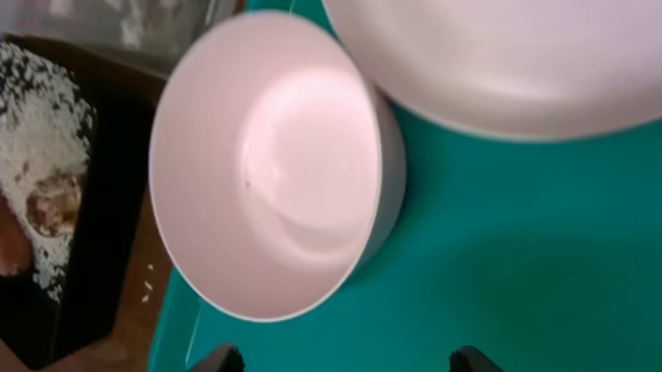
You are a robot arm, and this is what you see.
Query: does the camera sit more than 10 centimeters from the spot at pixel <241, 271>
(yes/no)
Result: Yes
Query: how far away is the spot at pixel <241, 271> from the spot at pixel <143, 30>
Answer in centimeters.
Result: 13.9 centimeters
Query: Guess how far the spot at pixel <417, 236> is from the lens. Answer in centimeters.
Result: 20.5 centimeters
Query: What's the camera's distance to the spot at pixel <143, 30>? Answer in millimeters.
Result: 258 millimeters
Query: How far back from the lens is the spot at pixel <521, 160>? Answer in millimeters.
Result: 182 millimeters
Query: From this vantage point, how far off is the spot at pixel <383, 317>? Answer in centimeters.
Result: 21.4 centimeters
